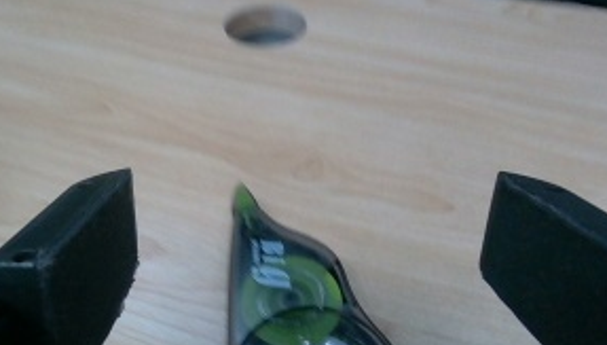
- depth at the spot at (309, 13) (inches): 11.4
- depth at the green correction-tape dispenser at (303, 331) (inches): 5.1
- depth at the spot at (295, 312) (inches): 5.3
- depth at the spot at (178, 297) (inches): 6.0
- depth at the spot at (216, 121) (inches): 8.5
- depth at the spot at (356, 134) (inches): 8.3
